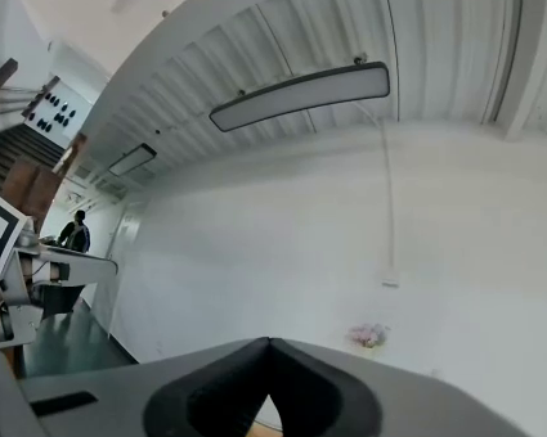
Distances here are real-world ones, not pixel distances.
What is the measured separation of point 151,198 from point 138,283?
4.634 ft

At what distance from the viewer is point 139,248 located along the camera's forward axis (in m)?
2.364

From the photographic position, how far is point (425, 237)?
0.970m

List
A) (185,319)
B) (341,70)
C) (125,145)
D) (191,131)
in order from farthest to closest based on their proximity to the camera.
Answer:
(125,145) → (191,131) → (185,319) → (341,70)

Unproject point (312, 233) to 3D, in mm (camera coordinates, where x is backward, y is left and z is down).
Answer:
(-1316, -265, 99)

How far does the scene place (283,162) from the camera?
1.780 meters

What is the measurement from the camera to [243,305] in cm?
128.0

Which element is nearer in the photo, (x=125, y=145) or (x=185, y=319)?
(x=185, y=319)

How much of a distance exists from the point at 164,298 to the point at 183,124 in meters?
1.889

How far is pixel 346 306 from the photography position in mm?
994

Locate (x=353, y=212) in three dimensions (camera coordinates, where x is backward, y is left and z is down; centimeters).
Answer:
(-125.1, -53.1, -4.6)

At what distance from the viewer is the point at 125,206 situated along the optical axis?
339.7 cm

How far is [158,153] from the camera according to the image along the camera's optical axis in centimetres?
253.5

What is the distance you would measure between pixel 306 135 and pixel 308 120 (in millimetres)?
159

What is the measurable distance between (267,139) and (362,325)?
1.904 meters

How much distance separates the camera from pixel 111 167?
2.398 metres

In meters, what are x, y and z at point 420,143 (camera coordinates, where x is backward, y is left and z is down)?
(-1.258, -1.104, -0.603)

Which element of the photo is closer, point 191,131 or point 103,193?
point 191,131

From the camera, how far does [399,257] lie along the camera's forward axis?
3.245 ft

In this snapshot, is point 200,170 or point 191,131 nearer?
point 191,131

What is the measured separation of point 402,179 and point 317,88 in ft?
2.633

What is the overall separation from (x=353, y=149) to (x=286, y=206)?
0.717 m

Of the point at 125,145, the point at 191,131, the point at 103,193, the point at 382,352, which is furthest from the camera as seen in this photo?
the point at 103,193
